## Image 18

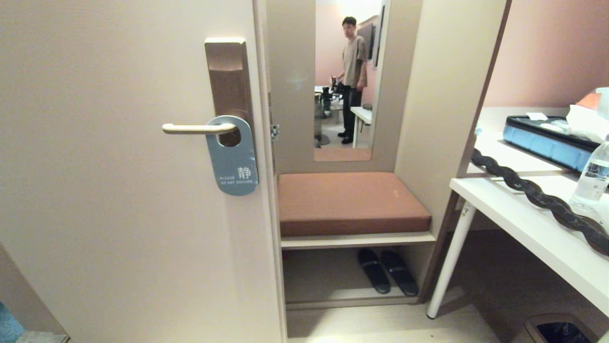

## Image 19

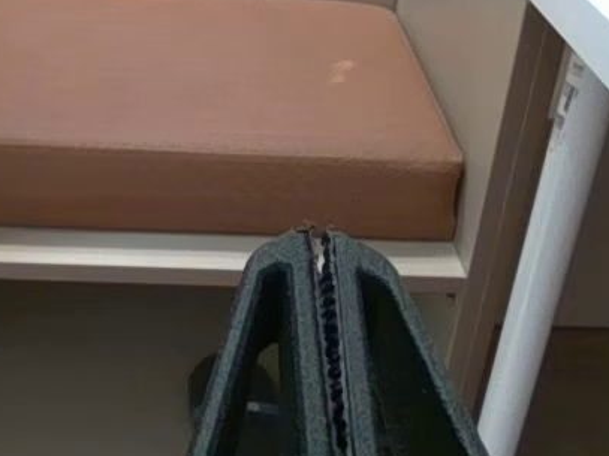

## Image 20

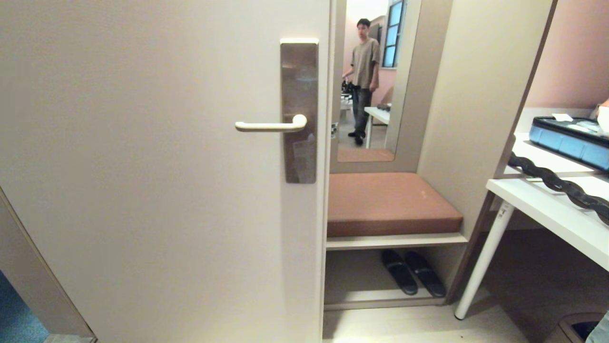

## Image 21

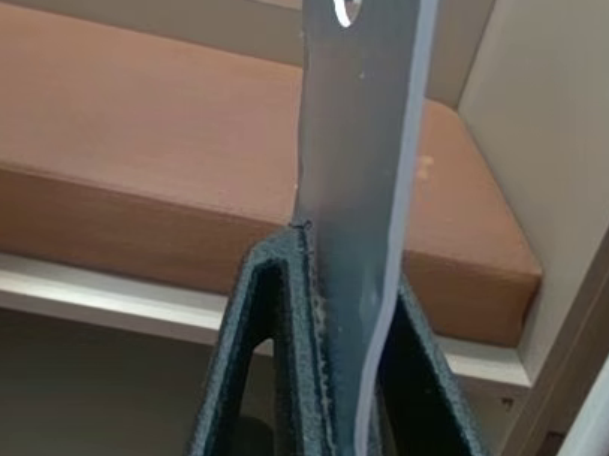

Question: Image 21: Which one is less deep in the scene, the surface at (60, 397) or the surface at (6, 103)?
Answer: the surface at (6, 103)

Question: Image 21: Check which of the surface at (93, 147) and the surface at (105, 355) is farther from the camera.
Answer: the surface at (105, 355)

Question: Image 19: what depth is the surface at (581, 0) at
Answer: 0.631 m

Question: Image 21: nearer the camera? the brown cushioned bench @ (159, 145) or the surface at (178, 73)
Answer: the brown cushioned bench @ (159, 145)

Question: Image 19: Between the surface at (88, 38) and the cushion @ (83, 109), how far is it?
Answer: 0.182 m

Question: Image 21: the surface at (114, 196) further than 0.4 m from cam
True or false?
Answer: true

